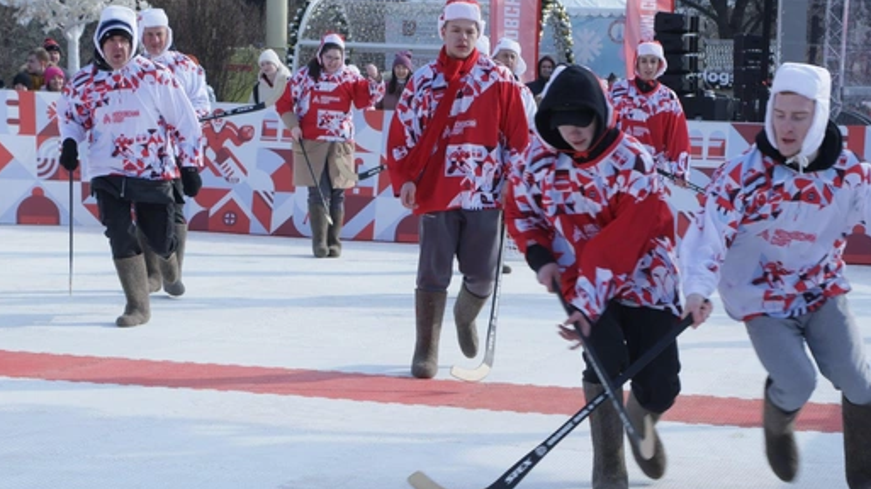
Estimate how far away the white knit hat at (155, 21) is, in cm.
1073.8
